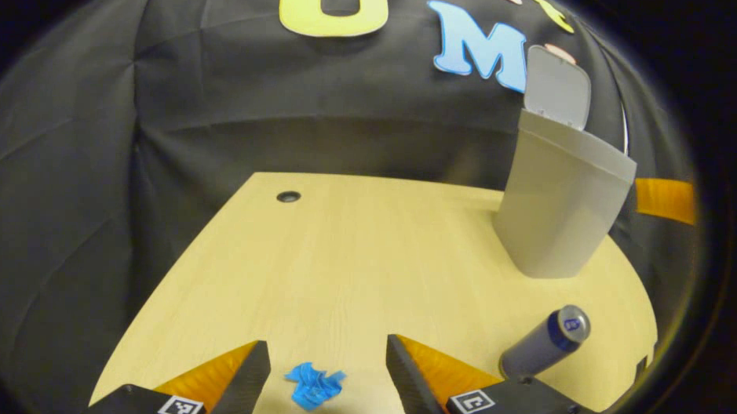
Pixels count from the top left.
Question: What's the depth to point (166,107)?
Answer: 519 millimetres.

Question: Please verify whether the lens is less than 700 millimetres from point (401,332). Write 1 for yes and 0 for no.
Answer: 1

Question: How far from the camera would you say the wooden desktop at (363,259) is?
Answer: 376 millimetres.

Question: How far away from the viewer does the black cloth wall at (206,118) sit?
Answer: 562 millimetres.

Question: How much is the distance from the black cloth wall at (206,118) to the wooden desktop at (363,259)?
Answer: 612 millimetres.

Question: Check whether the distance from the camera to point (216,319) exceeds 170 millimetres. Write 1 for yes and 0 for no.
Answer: 1

